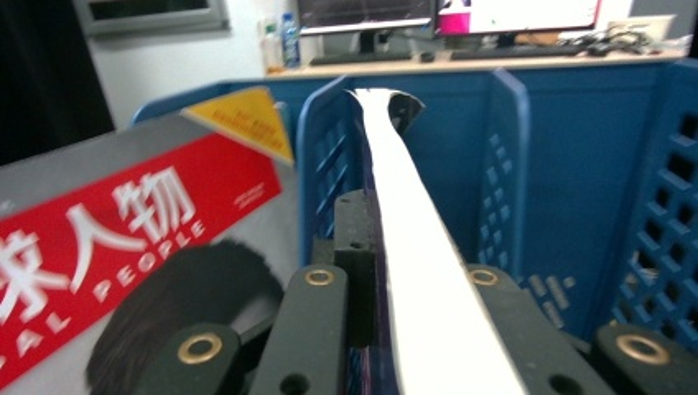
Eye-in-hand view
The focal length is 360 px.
Estimate the extra distance from the camera to the red-titled magazine near (124, 247) compared with point (28, 206). Measure in mm. The red-titled magazine near (124, 247) sits 22 mm further back.
So how far away from us is point (608, 236) in this picture, in mm? 218 mm.
What distance separates point (193, 186) from the camera, in mm? It's about 178 mm away.
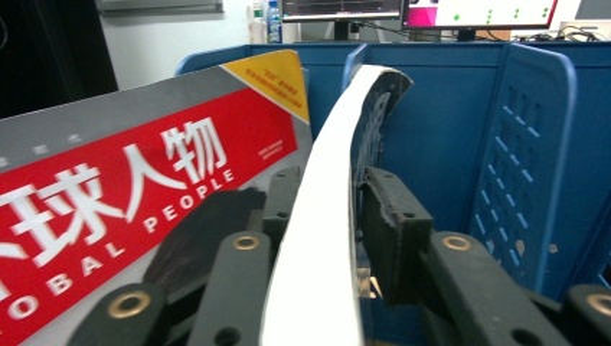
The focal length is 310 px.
So how far away from us is point (130, 250) in this picture, in mm? 124 mm.
What distance separates point (299, 32) from the camera, in mm? It's about 1778 mm away.
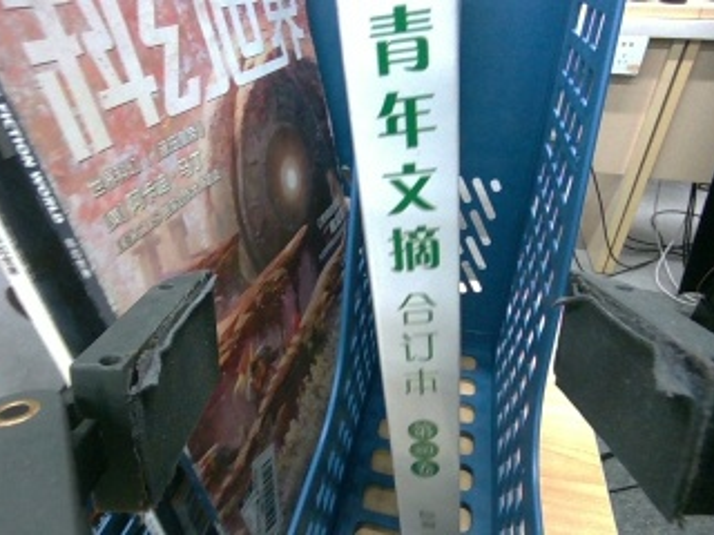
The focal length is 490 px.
So how far away from us is the reddish science-fiction magazine near (242, 201) in this picture, in mm? 198 mm.
What distance separates the white-spined book near (409, 221) from the camera, in mm? It's about 85 mm away.
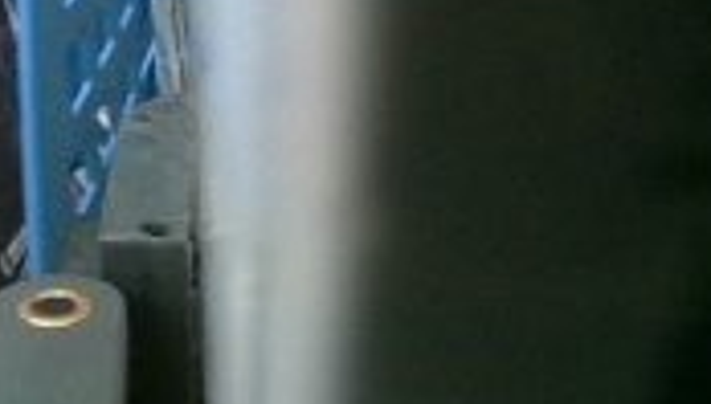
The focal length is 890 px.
So how far away from us is point (161, 279) in this picture, in mm? 82 mm.
What distance separates point (161, 308) from the camera, in mm? It's about 82 mm away.
